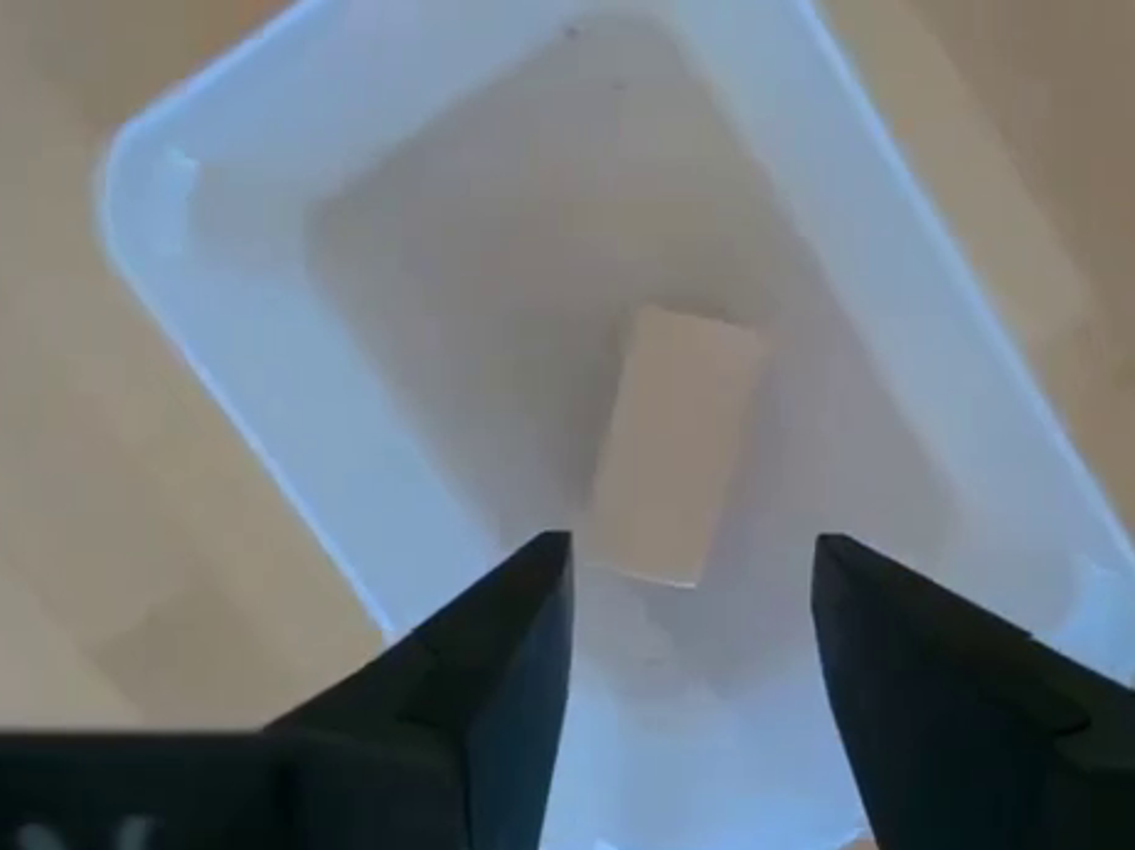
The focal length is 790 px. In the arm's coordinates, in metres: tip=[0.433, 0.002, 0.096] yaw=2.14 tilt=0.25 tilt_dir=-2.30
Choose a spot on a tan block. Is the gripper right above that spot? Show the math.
Tan block: pixel (673, 444)
Going straight down, the gripper lands at: (692, 480)
Error right in the picture ≈ -0.004 m
Error up in the picture ≈ 0.009 m
Picture right, in the arm's axes = (cos(yaw), sin(yaw)) = (cos(2.14), sin(2.14)) = (-0.539, 0.842)
Picture up, in the arm's axes = (-sin(yaw), cos(yaw)) = (-0.842, -0.539)
Move = error right · picture right + error up · picture up = -0.004 · (-0.539, 0.842) + 0.009 · (-0.842, -0.539) = (-0.005, -0.008) m
New position = tip + move = (0.433, 0.002) + (-0.005, -0.008) = (0.428, -0.006) m
Length of the move = √((-0.005)² + (-0.008)²) = 0.009 m
Lined up (within 0.02 m)? 0.009 < 0.02, so yes
